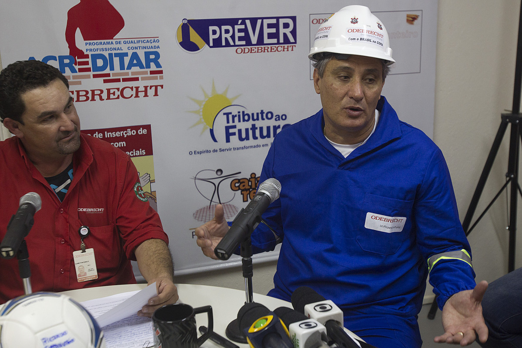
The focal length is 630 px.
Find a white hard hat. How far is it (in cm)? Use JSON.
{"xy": [353, 35], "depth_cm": 170.6}
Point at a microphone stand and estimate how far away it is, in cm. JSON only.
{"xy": [249, 291], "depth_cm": 138.7}
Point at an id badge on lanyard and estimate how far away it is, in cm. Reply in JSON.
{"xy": [84, 258], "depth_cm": 182.6}
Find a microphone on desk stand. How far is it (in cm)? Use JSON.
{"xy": [243, 238], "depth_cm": 130.6}
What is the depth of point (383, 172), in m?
1.737
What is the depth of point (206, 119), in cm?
242.0
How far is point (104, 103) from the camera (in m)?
2.287
